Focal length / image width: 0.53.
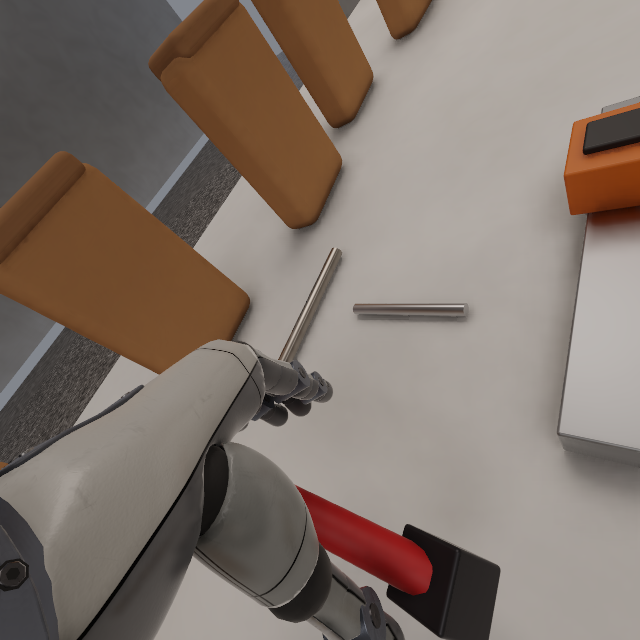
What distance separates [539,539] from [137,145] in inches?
270.08

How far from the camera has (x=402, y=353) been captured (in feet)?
1.078

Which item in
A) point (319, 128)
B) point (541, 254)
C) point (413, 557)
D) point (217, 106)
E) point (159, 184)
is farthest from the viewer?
point (159, 184)

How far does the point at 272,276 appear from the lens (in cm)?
55.0

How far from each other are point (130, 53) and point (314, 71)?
22.332ft

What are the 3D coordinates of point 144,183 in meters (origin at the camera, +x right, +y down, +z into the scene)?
(-2.841, -2.210, 5.720)

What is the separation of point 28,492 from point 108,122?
6820mm

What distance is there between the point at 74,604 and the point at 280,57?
7.641 metres

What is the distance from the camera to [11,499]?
0.063 meters

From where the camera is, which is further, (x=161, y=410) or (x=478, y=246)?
(x=478, y=246)

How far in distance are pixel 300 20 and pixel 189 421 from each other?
0.712 metres

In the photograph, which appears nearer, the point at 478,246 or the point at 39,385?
the point at 478,246

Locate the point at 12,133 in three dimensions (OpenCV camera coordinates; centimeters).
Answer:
(-394.8, -239.5, 453.6)

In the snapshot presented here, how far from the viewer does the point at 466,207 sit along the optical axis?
385mm

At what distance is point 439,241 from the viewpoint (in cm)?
38.0

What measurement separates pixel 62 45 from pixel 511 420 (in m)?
7.084

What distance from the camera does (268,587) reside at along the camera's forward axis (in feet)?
0.307

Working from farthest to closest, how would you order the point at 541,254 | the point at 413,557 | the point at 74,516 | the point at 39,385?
the point at 39,385
the point at 541,254
the point at 413,557
the point at 74,516

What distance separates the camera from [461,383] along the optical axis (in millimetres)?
280

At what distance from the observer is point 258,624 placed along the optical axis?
269 millimetres

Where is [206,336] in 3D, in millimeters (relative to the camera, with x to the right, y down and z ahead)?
(-152, 22, 474)

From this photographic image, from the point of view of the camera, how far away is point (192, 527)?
76 millimetres

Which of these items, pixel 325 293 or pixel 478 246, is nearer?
pixel 478 246
